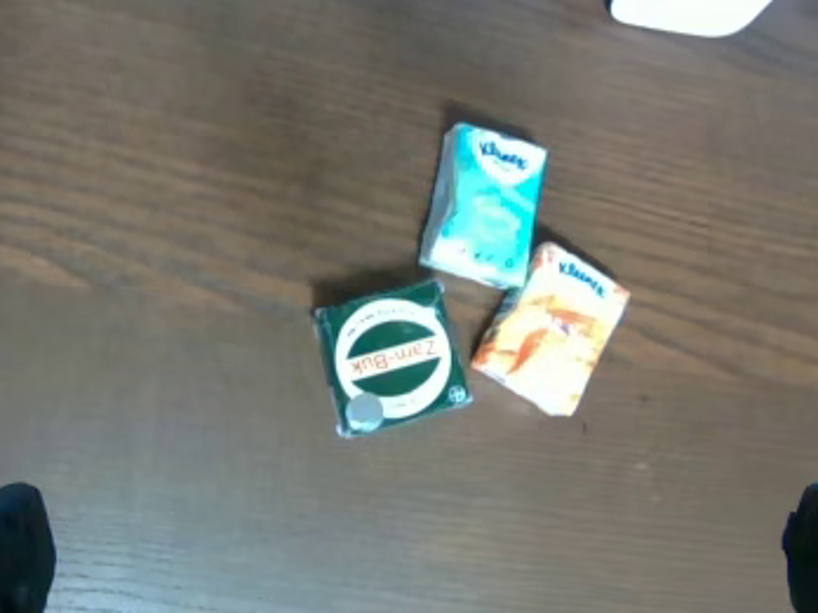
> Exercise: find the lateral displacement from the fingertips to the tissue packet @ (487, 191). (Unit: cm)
Close to 3.7cm to the right.
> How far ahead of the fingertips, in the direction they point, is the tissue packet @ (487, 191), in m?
0.285m ahead.
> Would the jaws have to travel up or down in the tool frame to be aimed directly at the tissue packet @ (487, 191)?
Move the gripper down.
